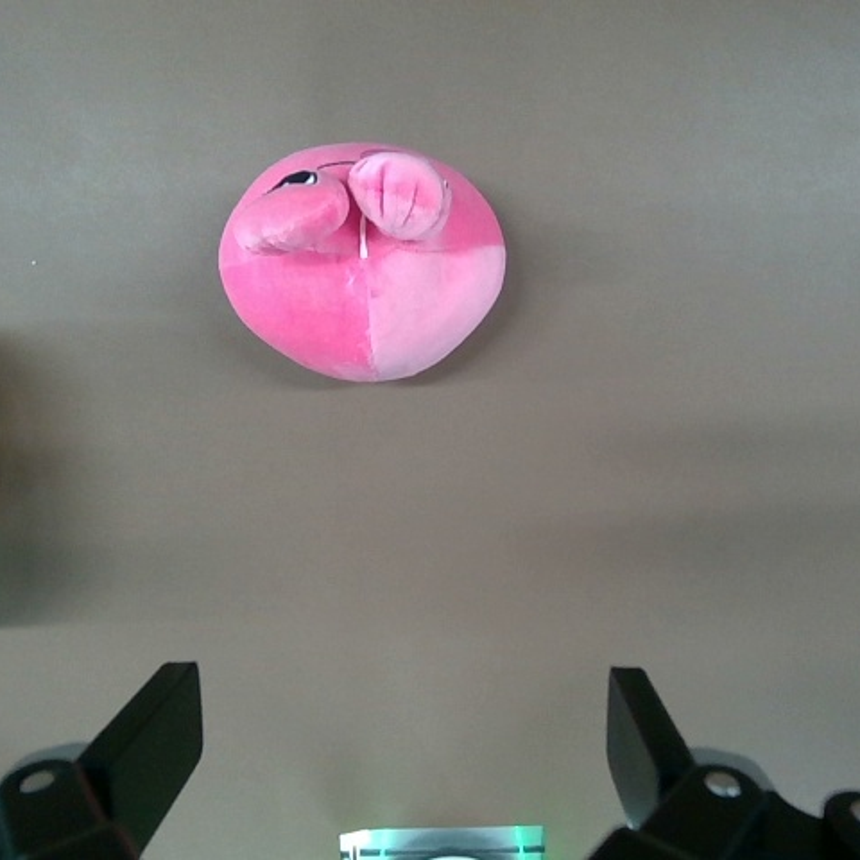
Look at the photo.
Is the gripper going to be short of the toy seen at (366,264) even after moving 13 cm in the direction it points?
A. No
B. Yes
B.

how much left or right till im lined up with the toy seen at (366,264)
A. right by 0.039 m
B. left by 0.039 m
B.

